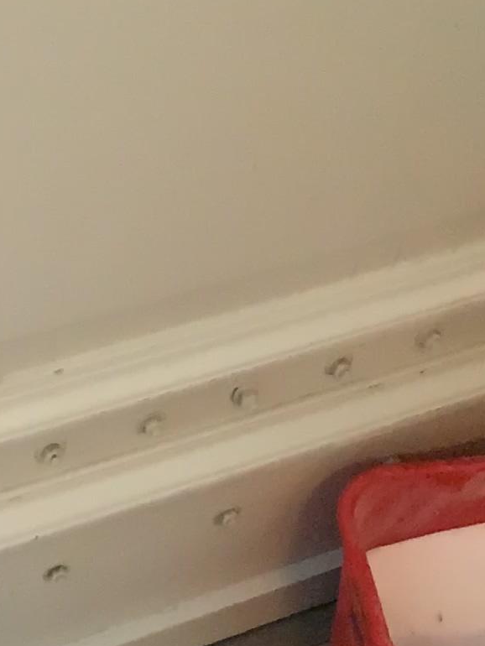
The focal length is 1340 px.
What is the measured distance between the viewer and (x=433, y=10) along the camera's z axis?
930 mm

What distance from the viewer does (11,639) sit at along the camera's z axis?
1226mm

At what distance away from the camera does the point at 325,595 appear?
55.4 inches

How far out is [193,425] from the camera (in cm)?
113

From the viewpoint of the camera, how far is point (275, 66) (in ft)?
2.95

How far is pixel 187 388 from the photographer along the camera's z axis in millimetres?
1080

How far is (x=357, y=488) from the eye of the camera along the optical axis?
1242 mm

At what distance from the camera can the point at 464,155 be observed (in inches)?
41.6

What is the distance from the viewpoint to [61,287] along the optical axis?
37.7 inches
